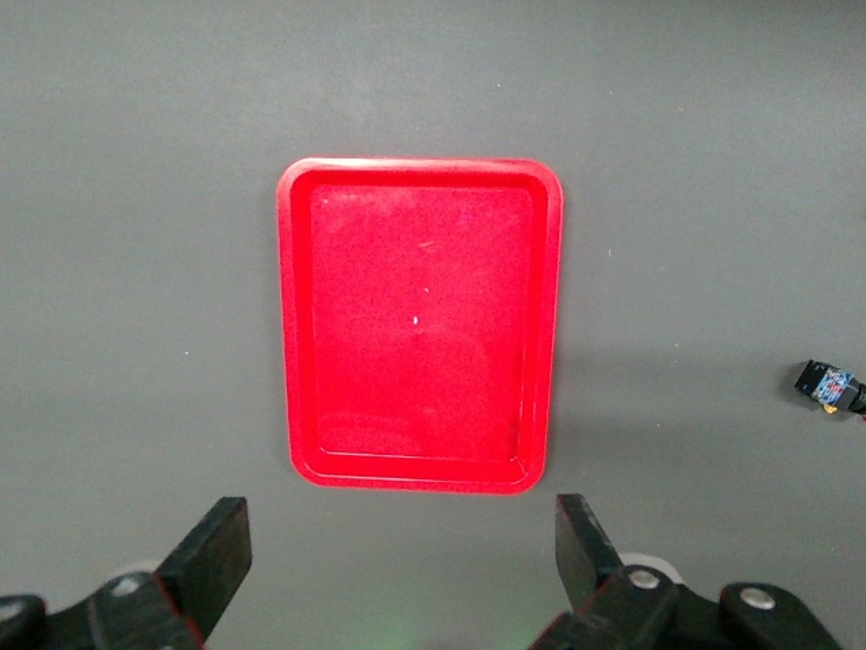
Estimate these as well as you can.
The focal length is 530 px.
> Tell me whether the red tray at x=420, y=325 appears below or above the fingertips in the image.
Above
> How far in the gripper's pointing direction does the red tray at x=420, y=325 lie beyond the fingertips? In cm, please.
Roughly 37.3 cm
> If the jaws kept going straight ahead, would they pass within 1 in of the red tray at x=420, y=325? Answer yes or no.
No
